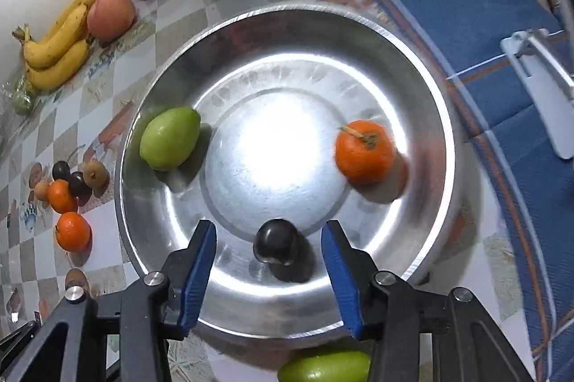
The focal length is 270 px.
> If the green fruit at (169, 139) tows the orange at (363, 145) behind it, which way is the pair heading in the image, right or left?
left
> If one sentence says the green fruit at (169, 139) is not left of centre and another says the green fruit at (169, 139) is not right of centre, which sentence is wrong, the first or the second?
the first
